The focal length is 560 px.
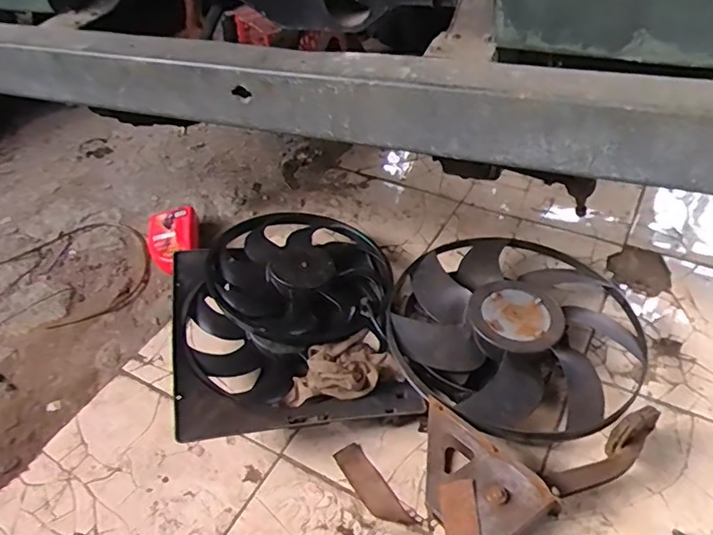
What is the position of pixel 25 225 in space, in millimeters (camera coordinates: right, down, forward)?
(-742, -93, 1251)

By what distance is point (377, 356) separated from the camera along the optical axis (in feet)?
3.24

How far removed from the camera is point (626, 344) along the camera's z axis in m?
1.07

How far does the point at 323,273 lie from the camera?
1079 mm

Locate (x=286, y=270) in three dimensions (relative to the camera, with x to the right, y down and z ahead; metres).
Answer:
(-0.133, 0.005, 1.067)

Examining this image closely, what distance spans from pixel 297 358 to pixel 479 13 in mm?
621

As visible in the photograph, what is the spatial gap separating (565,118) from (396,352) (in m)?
0.51

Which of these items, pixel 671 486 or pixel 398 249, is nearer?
pixel 671 486

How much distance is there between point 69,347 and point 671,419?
109.2cm

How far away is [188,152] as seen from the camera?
5.074 ft

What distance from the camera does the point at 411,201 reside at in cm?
140.0

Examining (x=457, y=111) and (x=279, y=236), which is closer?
(x=457, y=111)

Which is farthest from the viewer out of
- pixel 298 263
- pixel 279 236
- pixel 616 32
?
pixel 279 236

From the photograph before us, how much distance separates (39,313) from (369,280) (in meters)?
0.66

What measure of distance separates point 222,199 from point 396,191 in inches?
17.03

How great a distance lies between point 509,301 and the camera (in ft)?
3.37

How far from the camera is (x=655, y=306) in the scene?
3.732ft

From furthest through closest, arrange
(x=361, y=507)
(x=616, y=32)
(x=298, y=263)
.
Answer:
(x=298, y=263), (x=361, y=507), (x=616, y=32)

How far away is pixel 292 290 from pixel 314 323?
0.08 meters

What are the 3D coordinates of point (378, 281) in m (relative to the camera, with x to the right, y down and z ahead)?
(0.044, 0.028, 1.153)

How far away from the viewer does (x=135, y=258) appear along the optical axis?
1.23 meters

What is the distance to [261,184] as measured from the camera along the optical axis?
143.5 centimetres

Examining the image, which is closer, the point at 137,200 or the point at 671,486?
the point at 671,486
